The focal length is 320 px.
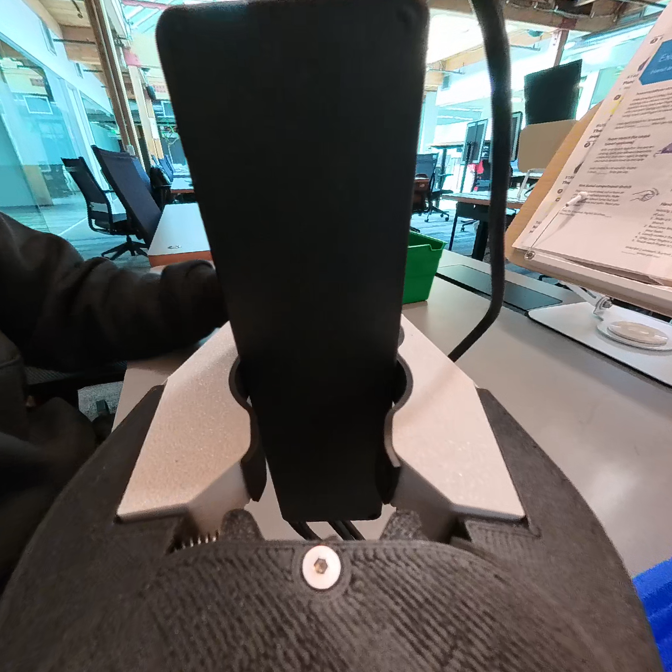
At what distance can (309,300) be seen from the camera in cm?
8.5

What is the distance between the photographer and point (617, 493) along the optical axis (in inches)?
9.94

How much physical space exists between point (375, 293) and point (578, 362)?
441 millimetres

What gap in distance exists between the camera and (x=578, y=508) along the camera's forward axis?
6.3cm

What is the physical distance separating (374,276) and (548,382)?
37.8 cm

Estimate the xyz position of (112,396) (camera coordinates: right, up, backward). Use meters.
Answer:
(-0.384, -0.104, -0.533)

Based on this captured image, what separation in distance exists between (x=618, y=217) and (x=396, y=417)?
0.469 metres

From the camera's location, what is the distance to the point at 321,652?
41 millimetres

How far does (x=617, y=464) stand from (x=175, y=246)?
951 mm

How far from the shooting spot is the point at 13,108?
161.12 inches

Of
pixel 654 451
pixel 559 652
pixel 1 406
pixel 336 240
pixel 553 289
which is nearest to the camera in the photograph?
pixel 559 652

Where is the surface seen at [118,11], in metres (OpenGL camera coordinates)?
(-3.006, 4.464, -4.387)

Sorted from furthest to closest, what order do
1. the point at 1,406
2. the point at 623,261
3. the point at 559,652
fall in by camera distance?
the point at 623,261 > the point at 1,406 > the point at 559,652

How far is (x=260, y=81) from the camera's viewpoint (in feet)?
0.198

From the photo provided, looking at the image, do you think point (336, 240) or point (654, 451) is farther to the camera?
point (654, 451)

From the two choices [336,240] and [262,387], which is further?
[262,387]

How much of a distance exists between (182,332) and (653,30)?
27.32 inches

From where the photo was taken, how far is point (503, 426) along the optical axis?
0.263ft

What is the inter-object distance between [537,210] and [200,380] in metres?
0.542

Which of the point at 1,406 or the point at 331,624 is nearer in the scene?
the point at 331,624

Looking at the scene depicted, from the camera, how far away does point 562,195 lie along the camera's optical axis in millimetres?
458

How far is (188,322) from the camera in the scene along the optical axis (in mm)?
390

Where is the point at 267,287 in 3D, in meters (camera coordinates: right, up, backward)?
(-0.018, 0.013, -0.083)
